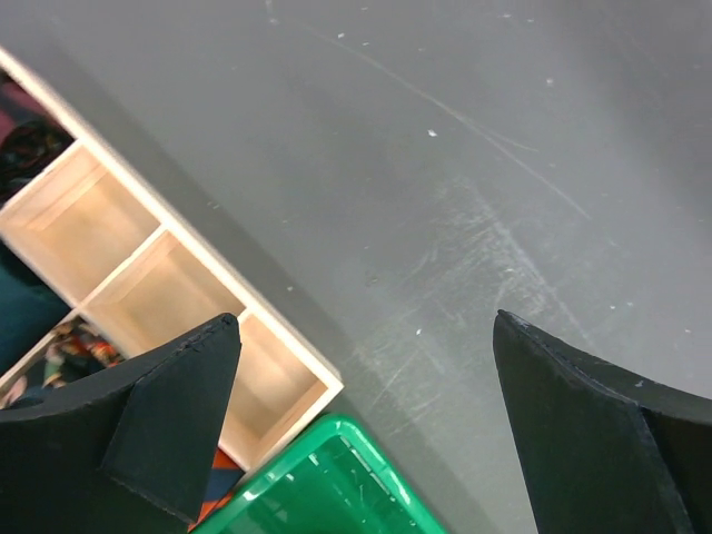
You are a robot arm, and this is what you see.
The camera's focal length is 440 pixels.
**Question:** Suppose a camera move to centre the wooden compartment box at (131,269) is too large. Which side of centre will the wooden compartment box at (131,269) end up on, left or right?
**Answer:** right

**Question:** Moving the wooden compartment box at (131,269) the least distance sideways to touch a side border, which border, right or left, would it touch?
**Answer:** left

